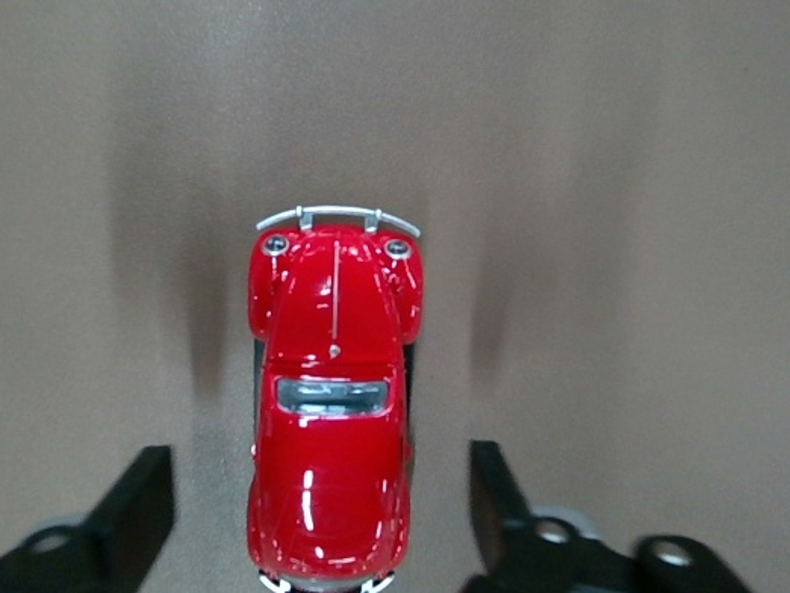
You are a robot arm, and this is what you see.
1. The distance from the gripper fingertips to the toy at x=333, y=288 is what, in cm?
5.6
